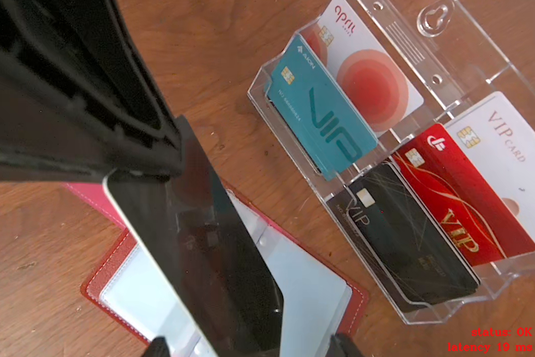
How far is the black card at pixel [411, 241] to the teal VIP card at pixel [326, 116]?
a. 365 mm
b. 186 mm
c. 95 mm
c
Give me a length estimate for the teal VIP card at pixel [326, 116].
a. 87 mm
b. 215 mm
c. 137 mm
a
